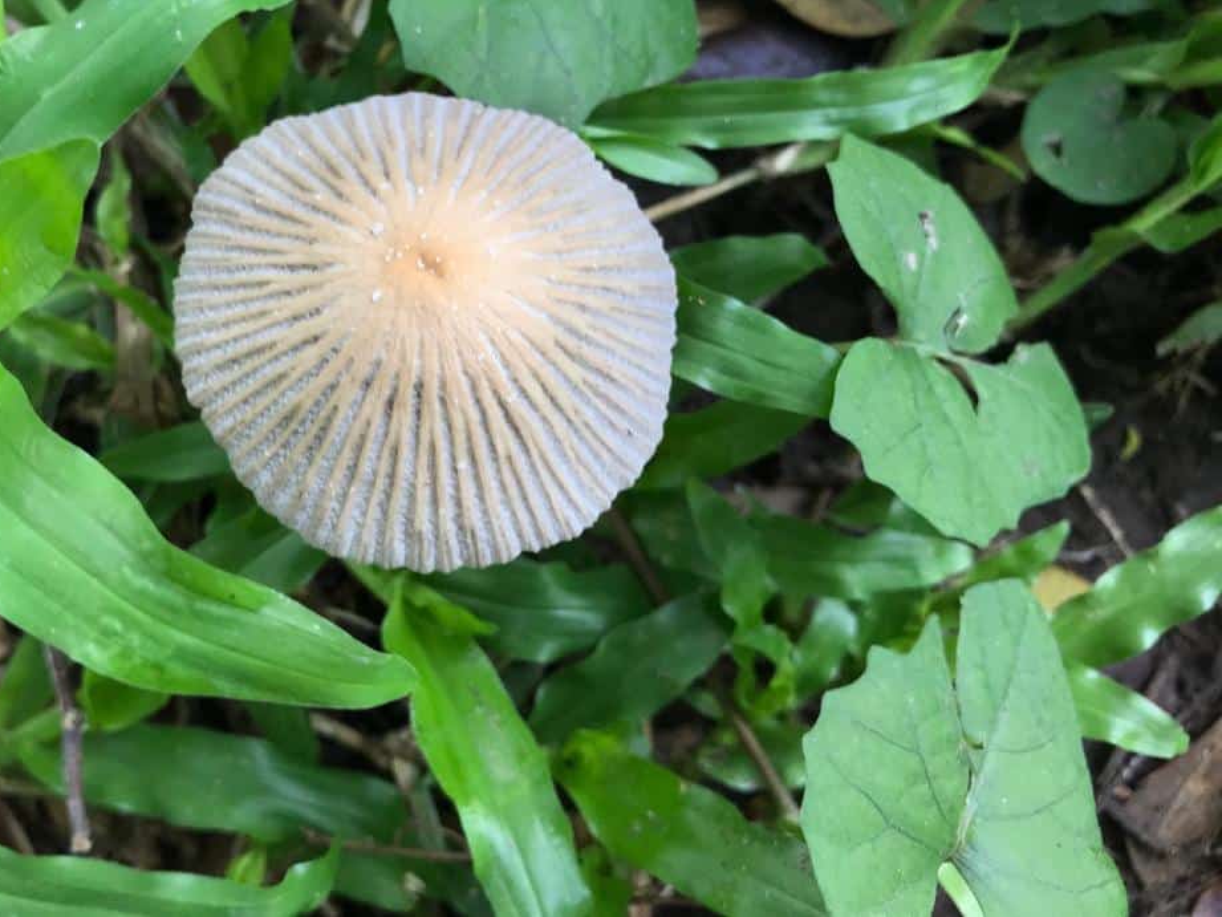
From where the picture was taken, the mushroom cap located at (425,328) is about 5 inches away.
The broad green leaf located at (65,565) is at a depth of 5 inches.
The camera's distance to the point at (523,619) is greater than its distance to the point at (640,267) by 1 inch.
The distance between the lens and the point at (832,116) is 7 inches.
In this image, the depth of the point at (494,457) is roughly 6 inches.
